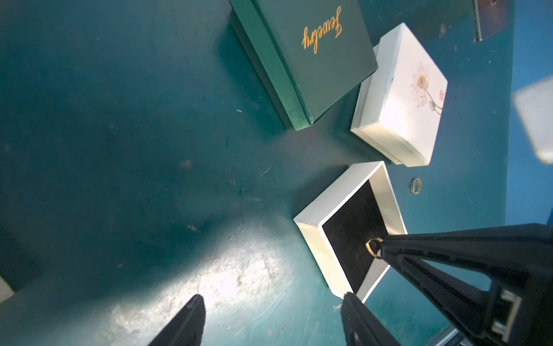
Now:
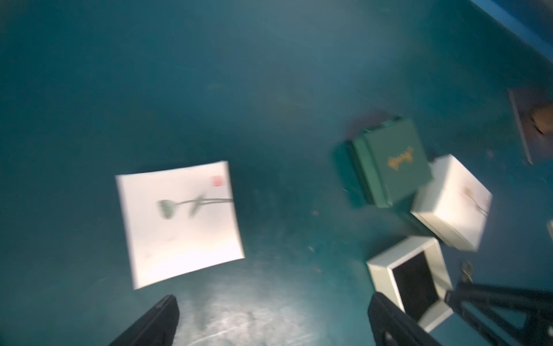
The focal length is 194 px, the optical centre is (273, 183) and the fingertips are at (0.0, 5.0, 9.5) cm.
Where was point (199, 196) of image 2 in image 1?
out of view
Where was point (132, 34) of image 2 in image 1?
out of view
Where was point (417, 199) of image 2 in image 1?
[358, 107]
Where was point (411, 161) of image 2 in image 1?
[340, 32]
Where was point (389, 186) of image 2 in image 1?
[306, 87]
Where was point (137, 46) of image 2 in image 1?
out of view
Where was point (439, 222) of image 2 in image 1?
[387, 135]
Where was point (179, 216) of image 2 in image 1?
out of view
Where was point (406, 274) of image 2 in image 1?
[345, 220]
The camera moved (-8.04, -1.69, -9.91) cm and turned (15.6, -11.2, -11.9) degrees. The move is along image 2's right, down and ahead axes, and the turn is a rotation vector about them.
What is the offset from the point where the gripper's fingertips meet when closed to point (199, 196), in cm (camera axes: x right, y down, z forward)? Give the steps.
Match in image 1: out of view, so can't triangulate
Depth by eye ≈ 19.1 cm
Right of the camera = (x - centre x) × depth / focal length = (199 - 273) × 19.1 / 194 = -7.3 cm
Down from the camera = (y - centre y) × depth / focal length = (196 - 183) × 19.1 / 194 = 1.3 cm
From the fingertips = (right, down, depth) - fingertips = (-7.3, 1.3, 19.1) - (0.0, 5.0, 9.5) = (-7.3, -3.7, 9.6) cm
Would closing now pinch that exact spot? no
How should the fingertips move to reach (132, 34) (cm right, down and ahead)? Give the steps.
Match in image 1: out of view, so can't triangulate
Depth by eye ≈ 19.1 cm
Right of the camera ≈ -13.9 cm
Down from the camera ≈ -13.8 cm
From the fingertips = (right, down, depth) - fingertips = (-13.9, -13.8, 19.1) - (0.0, 5.0, 9.5) = (-13.9, -18.8, 9.6) cm
Would closing now pinch that exact spot? no
